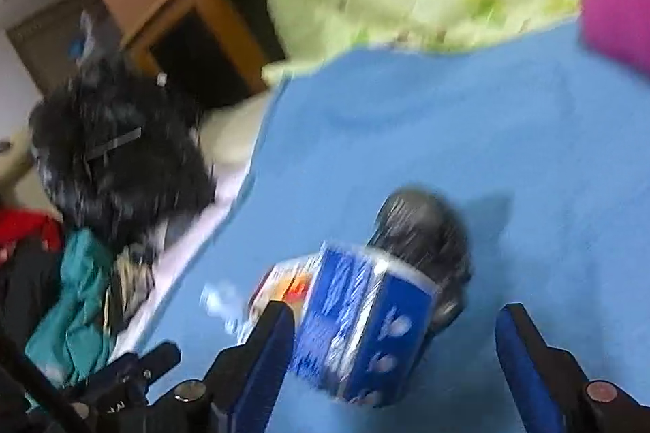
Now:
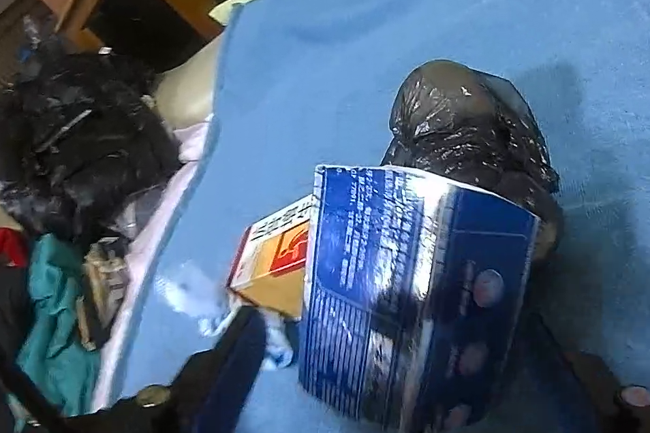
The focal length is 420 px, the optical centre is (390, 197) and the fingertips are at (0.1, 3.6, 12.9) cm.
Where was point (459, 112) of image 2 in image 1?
[417, 224]
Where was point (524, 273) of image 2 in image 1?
[422, 323]
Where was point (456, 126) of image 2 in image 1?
[412, 232]
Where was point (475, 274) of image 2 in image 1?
[396, 317]
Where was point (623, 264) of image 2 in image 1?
[491, 335]
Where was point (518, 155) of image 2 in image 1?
[445, 254]
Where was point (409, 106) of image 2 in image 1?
[388, 213]
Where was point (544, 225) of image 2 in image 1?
[448, 297]
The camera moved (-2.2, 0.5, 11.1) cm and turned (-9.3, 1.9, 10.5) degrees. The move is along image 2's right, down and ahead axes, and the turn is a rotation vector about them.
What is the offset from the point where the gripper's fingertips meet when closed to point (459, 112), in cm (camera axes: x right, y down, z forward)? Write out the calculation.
In image 1: (417, 224)
Lens distortion: small
Corrected for the turn = (417, 224) rotated by (9.3, -1.9, -10.5) degrees = (401, 152)
Parallax in x = 401 - 459 = -58 px
Pixels from centre = 401 - 390 = 11 px
Depth = (focal length * move right - pixels from centre * move ahead) / parallax = (420 * (-2.2) - 11 * 11.1) / (-58) = (-924 - 122.1) / (-58) = -1046.1 / (-58) = 18.0 cm
Right of the camera = (x - centre x) * depth / focal length = (459 - 390) * 18.0 / 420 = 3.0 cm
Down from the camera = (y - centre y) * depth / focal length = (112 - 197) * 18.0 / 420 = -3.6 cm
From the fingertips = (right, down, depth) - fingertips = (3.0, -3.6, 18.0) - (0.1, 3.6, 12.9) = (2.9, -7.2, 5.1) cm
Would closing now pinch that exact spot? no
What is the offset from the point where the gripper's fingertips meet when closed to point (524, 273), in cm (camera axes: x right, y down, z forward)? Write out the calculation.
In image 1: (422, 323)
Lens distortion: small
Corrected for the turn = (422, 323) rotated by (9.3, -1.9, -10.5) degrees = (423, 245)
Parallax in x = 423 - 524 = -101 px
Pixels from centre = 423 - 390 = 33 px
Depth = (focal length * move right - pixels from centre * move ahead) / parallax = (420 * (-2.2) - 33 * 11.1) / (-101) = (-924 - 366.3) / (-101) = -1290.3 / (-101) = 12.8 cm
Right of the camera: about 4.3 cm
Down from the camera: about 2.4 cm
From the fingertips = (right, down, depth) - fingertips = (4.3, 2.4, 12.8) - (0.1, 3.6, 12.9) = (4.2, -1.2, -0.1) cm
Would closing now pinch that exact spot? maybe
